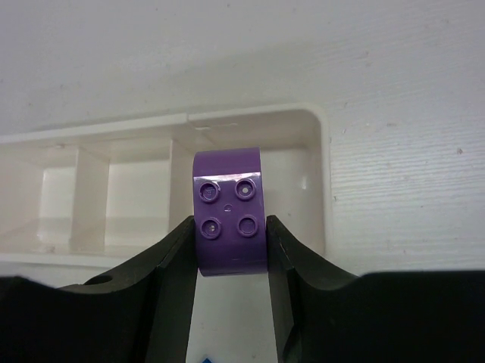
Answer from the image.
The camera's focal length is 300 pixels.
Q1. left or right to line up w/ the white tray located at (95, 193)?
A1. left

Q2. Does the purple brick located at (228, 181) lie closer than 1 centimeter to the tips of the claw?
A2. no

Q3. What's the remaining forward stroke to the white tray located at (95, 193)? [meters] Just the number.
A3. 0.08

